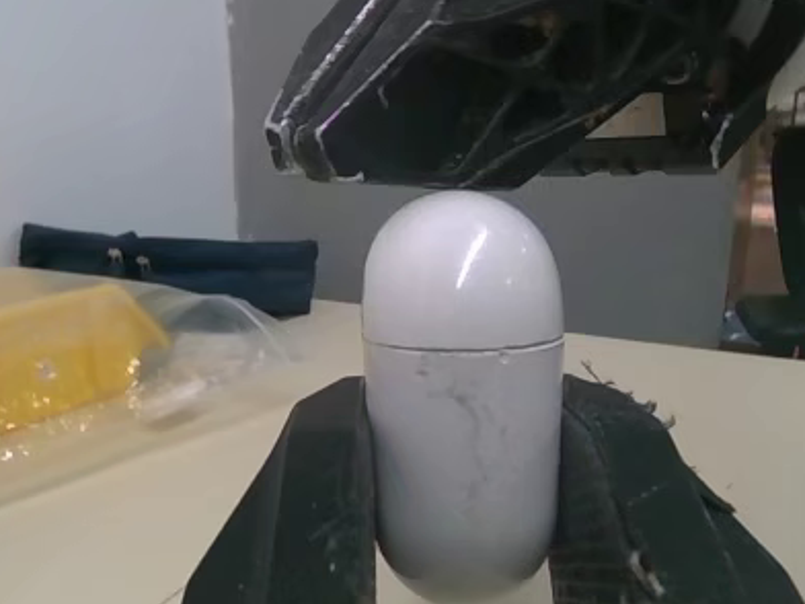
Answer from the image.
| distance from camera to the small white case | 3 inches. |
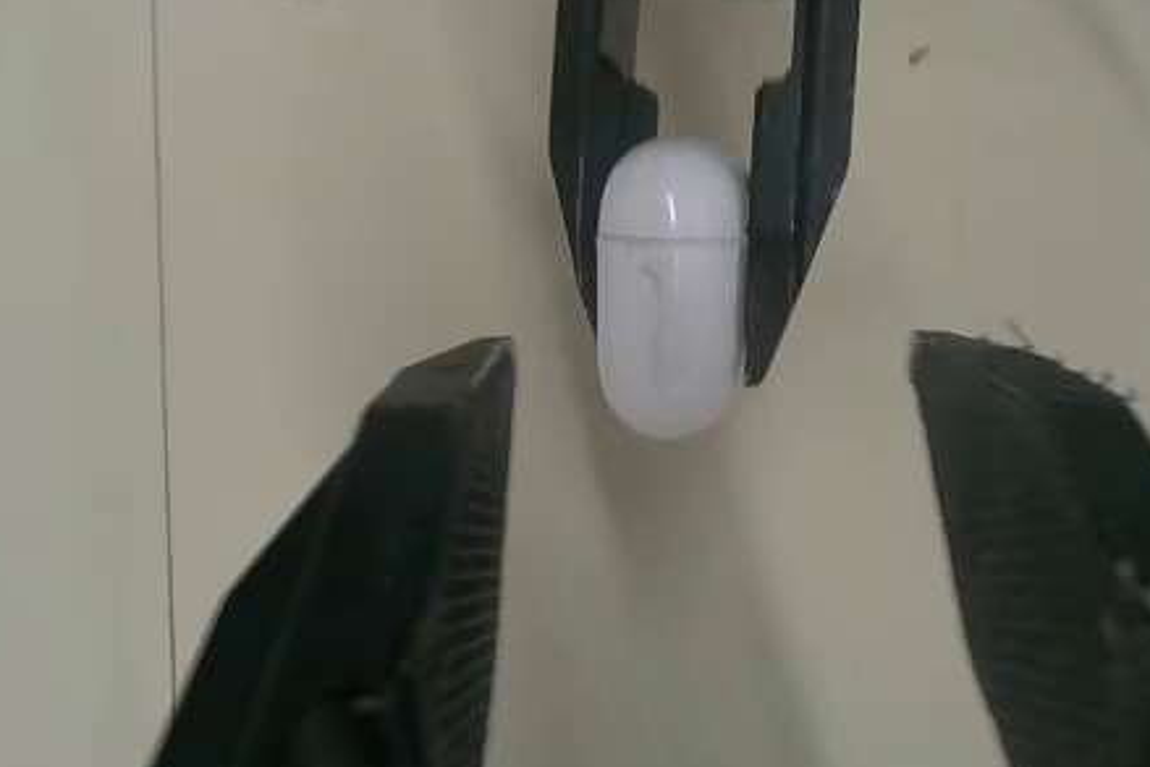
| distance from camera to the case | 6 inches. |
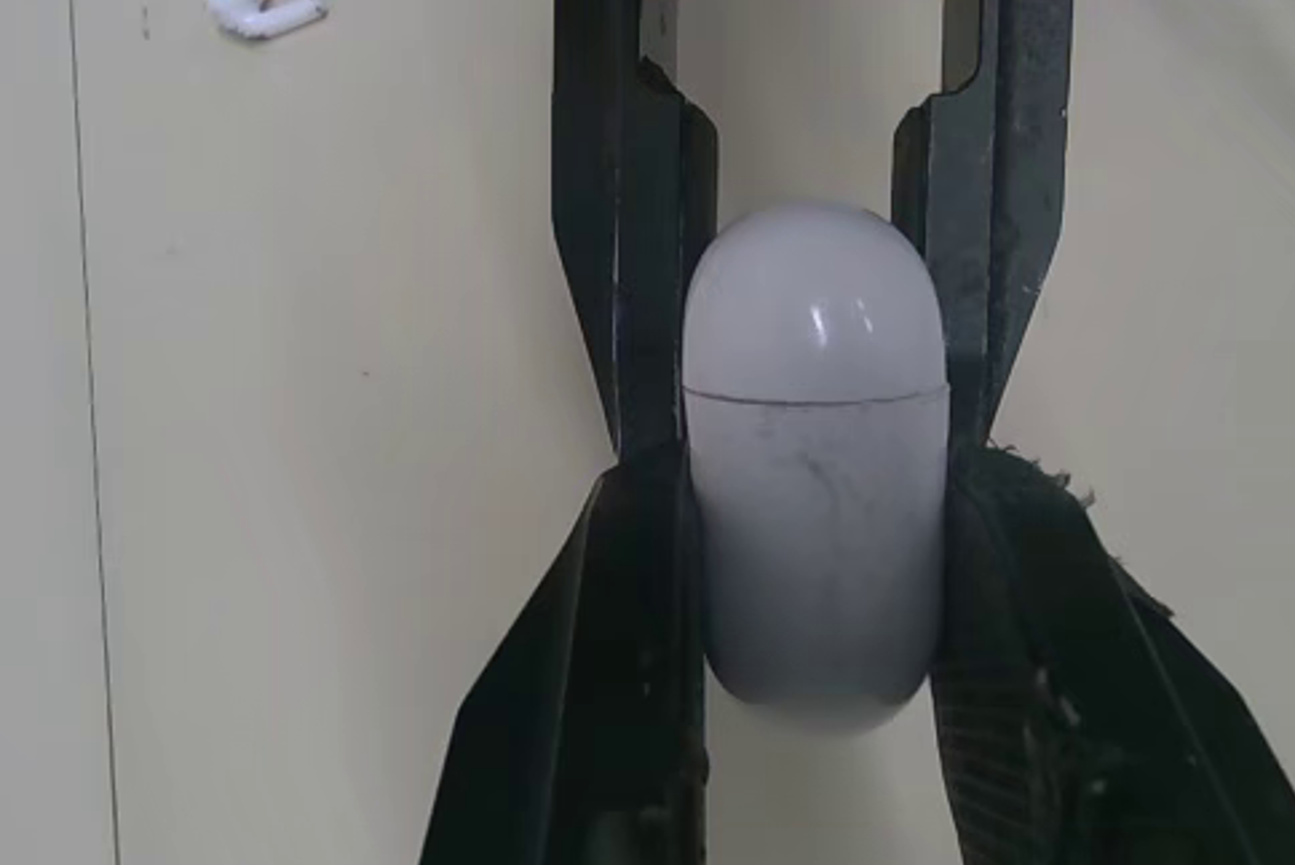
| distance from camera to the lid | 3 inches. |
